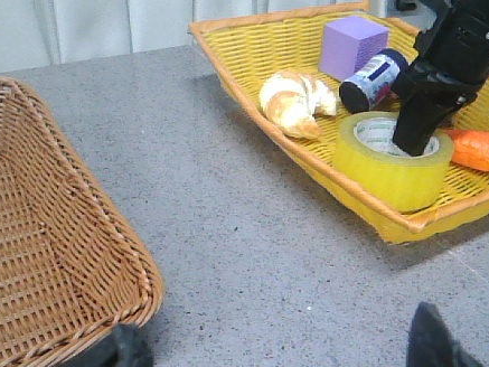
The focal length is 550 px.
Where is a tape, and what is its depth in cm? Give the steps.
Pixel: (406, 181)
Edges: (339, 137), (444, 182)
Span in pixels = sqrt((444 - 339)^2 + (182 - 137)^2) = 114 px
True span: about 10.6 cm
Distance = focal length * true span / span in pixels = 550 * 10.6 / 114 = 51.1 cm
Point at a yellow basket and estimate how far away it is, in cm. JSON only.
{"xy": [252, 47], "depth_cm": 66.8}
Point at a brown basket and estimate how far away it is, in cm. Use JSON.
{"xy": [40, 265], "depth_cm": 41.2}
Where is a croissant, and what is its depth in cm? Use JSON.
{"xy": [292, 95], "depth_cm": 57.7}
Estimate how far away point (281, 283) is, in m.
0.445
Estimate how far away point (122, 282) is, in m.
0.366
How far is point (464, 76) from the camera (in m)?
0.486
